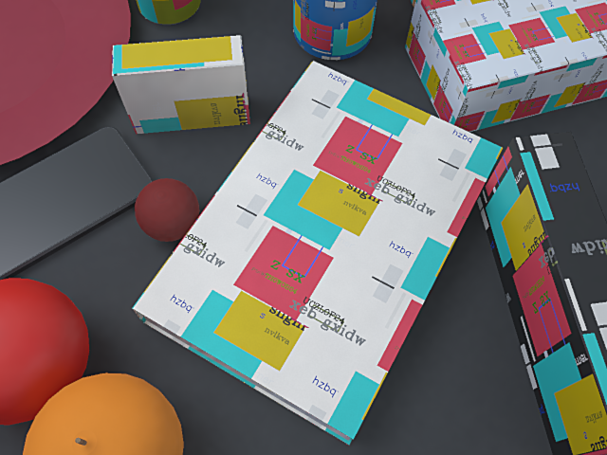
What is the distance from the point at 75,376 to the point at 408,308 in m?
0.200

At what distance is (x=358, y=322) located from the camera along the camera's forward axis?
0.376 meters

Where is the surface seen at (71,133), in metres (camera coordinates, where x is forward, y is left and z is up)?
(0.468, 0.177, 0.072)

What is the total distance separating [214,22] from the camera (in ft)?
1.699

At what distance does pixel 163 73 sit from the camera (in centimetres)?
41.0

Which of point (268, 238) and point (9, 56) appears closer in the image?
point (268, 238)

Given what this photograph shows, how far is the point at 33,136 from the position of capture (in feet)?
1.475

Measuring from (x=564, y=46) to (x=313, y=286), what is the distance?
248mm

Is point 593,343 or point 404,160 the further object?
point 404,160

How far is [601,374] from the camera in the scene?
311 mm

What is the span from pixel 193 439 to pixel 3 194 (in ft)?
0.720

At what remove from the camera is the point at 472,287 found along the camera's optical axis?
0.418 meters

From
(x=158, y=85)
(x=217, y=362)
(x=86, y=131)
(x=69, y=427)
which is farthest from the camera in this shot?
(x=86, y=131)

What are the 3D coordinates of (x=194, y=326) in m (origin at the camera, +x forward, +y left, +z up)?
(0.374, 0.066, -0.060)

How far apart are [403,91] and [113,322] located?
28.0 cm

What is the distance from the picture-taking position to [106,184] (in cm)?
44.0

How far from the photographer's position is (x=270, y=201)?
41.2 cm
